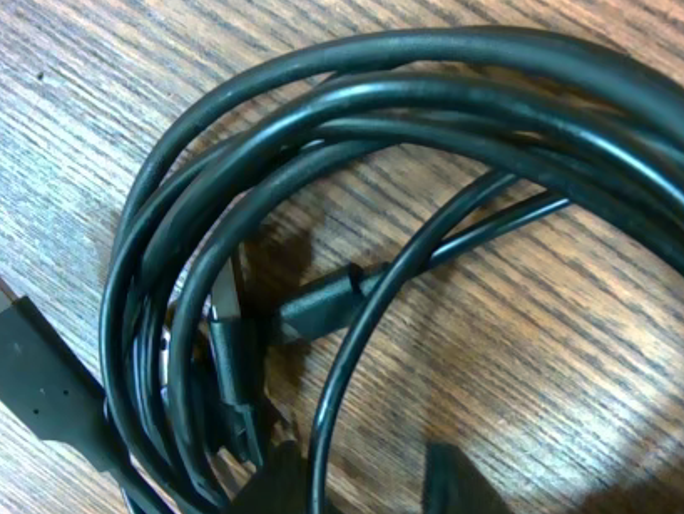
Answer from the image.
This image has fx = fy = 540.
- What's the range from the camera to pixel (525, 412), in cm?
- 9.3 centimetres.
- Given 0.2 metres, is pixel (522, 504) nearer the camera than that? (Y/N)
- Y.
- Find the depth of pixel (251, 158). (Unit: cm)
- 8.5 centimetres, roughly.
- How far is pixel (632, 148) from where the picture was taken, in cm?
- It's about 6.7 centimetres away.
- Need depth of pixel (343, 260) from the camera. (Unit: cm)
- Around 9.7 centimetres.
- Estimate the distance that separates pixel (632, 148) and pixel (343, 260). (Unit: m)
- roughly 0.049 metres
